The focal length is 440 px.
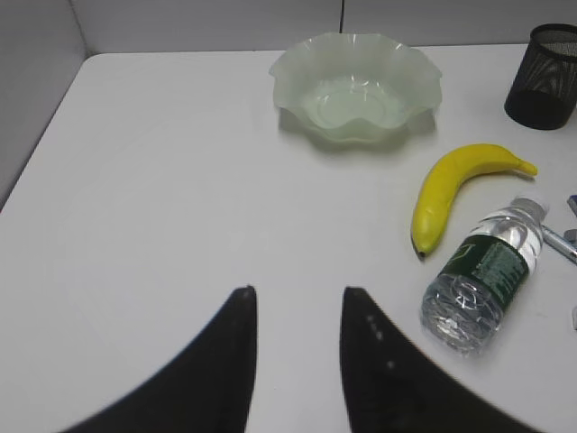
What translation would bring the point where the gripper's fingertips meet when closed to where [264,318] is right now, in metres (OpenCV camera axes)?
(-0.023, 0.073, 0.267)

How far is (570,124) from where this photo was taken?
575 mm

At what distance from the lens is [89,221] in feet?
1.521

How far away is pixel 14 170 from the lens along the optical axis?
51.0 cm

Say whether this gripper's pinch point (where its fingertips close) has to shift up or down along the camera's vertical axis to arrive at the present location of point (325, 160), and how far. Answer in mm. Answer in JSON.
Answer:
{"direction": "up", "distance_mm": 78}

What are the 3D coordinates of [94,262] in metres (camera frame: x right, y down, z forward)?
(-0.186, 0.061, 0.427)

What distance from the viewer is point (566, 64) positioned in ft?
1.647

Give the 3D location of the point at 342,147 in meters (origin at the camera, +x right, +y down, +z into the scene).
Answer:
(0.066, -0.063, 0.545)

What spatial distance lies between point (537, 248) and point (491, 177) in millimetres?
139

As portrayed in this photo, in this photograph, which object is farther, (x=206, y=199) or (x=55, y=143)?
(x=55, y=143)

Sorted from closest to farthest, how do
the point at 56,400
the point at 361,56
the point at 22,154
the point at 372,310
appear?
the point at 372,310 → the point at 56,400 → the point at 22,154 → the point at 361,56

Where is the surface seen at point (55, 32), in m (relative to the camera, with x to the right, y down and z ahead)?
(-0.314, -0.225, 0.602)

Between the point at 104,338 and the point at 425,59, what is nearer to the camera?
the point at 104,338

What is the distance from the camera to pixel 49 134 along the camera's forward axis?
56.1cm

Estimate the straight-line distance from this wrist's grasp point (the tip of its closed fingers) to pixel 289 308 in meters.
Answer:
0.281

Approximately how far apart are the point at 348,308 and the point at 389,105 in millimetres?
530

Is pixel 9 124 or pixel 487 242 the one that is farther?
pixel 9 124

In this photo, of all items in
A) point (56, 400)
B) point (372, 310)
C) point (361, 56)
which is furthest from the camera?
point (361, 56)

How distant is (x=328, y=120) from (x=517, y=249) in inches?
11.37

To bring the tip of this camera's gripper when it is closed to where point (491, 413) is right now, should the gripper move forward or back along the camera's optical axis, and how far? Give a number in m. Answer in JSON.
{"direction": "back", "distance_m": 0.055}

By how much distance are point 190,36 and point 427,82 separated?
363mm

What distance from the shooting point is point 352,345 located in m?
0.101

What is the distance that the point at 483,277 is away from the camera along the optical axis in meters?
0.350

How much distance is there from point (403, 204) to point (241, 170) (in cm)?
18.8

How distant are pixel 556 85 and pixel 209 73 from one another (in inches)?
17.91

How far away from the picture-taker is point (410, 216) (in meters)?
0.468

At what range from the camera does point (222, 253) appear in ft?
1.427
